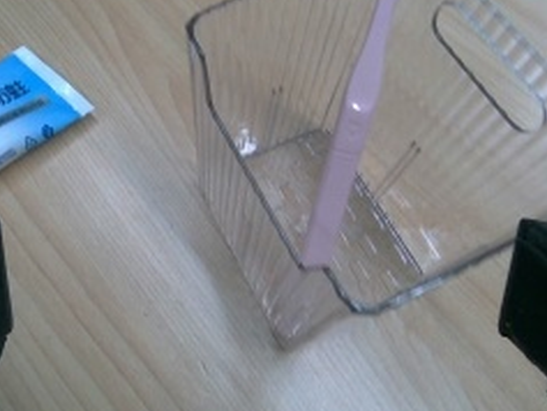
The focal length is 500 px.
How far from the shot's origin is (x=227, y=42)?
0.18 metres

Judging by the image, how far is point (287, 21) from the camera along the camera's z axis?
0.615 feet

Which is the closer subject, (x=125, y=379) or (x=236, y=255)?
(x=125, y=379)

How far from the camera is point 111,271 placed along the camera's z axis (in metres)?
0.23

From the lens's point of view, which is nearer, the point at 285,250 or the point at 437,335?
the point at 285,250

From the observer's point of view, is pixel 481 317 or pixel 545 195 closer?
pixel 545 195

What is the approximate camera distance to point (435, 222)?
0.25 metres

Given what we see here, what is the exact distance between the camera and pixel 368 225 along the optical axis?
0.844ft

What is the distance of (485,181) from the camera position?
0.654 ft

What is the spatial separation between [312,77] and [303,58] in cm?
1.7

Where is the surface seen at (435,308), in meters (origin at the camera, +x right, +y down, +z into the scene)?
(0.074, 0.048, 0.246)

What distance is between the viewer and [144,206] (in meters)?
0.24

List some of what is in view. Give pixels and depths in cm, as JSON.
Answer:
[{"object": "pink toothbrush", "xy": [349, 123], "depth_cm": 19.2}]

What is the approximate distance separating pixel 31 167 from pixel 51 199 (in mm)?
23

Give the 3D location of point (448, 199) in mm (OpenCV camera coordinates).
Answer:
(74, -3, 227)

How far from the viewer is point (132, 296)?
226 mm

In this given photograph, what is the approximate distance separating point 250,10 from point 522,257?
125mm

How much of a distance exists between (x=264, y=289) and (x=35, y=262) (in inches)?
4.34
